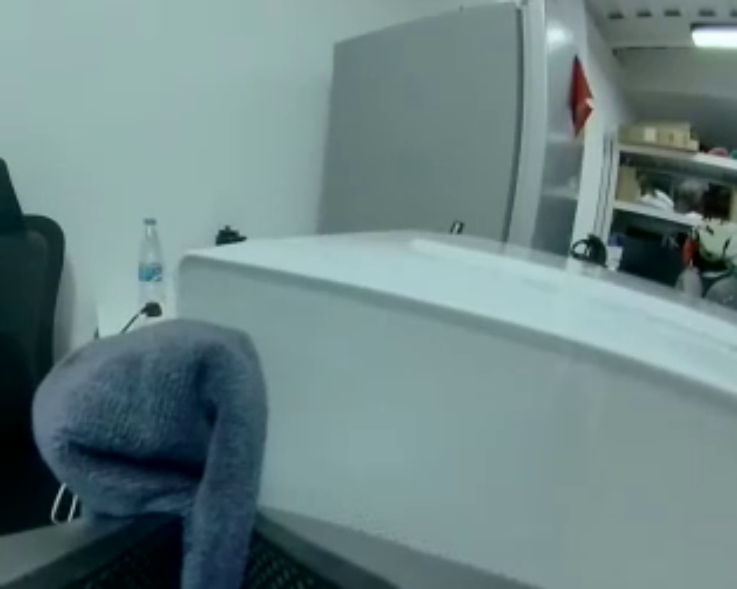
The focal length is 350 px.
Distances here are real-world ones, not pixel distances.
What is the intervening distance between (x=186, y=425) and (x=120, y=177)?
2.935ft

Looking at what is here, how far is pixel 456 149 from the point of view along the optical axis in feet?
2.545

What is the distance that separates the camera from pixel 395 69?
32.64 inches

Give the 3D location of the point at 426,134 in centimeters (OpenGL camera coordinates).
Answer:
(14.2, 34.9, -81.2)

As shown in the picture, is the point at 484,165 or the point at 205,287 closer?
the point at 205,287

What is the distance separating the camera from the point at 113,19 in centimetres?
60.4

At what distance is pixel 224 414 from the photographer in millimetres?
79

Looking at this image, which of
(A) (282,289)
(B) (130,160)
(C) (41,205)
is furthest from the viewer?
(B) (130,160)

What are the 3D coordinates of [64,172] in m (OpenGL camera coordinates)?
(-0.677, 0.323, -0.609)

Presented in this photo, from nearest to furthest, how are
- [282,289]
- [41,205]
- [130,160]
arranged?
[282,289] < [41,205] < [130,160]

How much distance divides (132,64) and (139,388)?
96.9 centimetres

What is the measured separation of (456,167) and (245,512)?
0.803 metres

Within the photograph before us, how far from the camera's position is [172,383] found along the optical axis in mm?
77

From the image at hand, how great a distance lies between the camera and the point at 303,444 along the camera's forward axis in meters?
0.091

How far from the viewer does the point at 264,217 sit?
100.4cm

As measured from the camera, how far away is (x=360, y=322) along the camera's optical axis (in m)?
0.081

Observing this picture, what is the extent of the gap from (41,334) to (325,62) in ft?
3.646

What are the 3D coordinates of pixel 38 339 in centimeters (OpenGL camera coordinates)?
(-71.5, -8.8, -54.9)

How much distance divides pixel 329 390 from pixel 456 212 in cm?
75.7

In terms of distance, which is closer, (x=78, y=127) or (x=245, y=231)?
(x=78, y=127)

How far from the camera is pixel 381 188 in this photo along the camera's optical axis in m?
0.897

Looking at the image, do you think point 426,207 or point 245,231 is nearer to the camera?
point 426,207

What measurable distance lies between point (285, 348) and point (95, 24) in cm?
101.7
